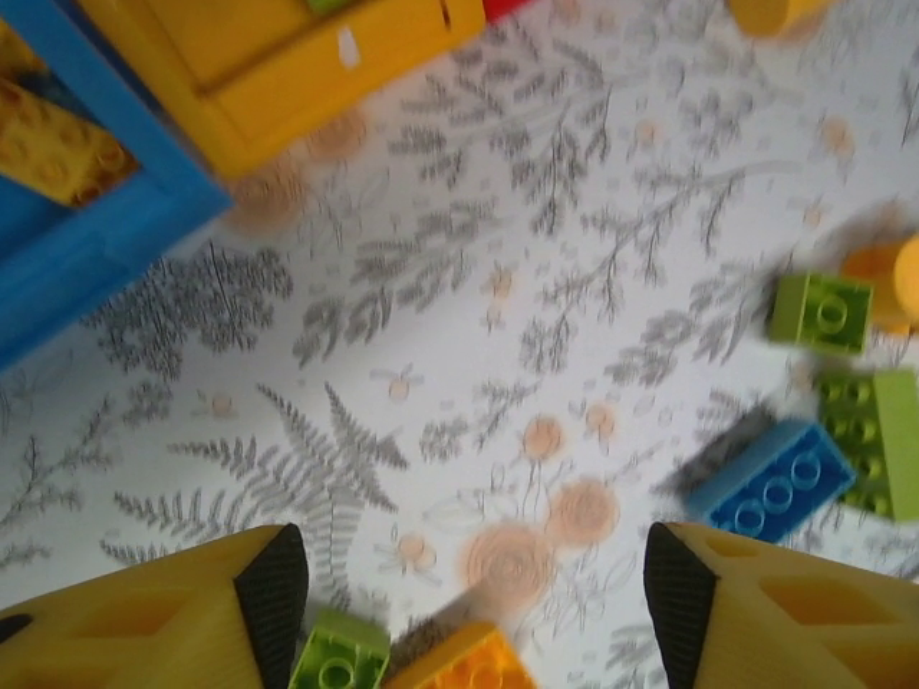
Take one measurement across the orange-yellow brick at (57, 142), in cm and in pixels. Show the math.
True size ≈ 3.2 cm
Opposite edges: (33, 189), (72, 114)
Size in pixels = √((72 − 33)² + (189 − 114)²) = 85 px
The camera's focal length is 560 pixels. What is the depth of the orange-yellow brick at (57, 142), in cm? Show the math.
Depth = focal length × true size / size in pixels = 560 × 3.2 / 85 = 21.1 cm
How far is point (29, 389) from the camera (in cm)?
22.4
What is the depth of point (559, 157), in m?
0.250
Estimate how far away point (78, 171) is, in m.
0.208
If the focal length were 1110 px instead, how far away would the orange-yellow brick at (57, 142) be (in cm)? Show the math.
Depth = focal length × true size / size in pixels = 1110 × 3.2 / 85 = 41.8 cm
